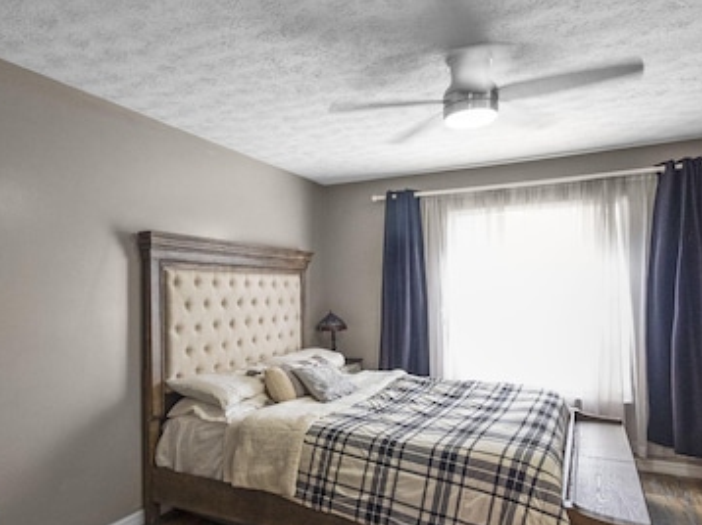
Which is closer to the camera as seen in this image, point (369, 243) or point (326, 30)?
point (326, 30)

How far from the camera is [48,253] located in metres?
2.30

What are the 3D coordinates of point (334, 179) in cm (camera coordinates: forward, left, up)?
(485, 20, 73)

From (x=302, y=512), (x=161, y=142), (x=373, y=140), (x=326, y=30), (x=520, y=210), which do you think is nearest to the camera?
(x=326, y=30)

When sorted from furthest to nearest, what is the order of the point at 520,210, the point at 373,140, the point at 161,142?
the point at 520,210, the point at 373,140, the point at 161,142

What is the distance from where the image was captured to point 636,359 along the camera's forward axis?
4166 millimetres

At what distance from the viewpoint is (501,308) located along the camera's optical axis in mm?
4489

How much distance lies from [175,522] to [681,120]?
3847 mm

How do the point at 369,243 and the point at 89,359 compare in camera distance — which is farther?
the point at 369,243

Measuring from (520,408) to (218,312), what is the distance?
1.91 metres

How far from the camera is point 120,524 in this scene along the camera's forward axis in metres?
2.63

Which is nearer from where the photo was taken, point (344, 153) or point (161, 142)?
point (161, 142)

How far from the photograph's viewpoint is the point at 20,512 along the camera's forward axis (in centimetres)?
209

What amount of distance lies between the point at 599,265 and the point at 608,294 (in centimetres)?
22

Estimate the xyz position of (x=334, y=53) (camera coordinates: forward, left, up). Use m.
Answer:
(2.34, 0.10, 0.88)

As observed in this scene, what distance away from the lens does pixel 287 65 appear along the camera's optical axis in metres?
2.43

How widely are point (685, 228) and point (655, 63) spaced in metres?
1.69

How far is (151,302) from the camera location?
2.85m

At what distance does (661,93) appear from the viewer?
3.13 m

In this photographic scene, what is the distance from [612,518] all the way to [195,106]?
2.67 metres

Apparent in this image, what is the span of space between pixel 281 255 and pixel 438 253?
1.35 metres

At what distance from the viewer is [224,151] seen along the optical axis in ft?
12.0

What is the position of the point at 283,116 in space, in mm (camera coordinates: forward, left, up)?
(3097, 418, 838)
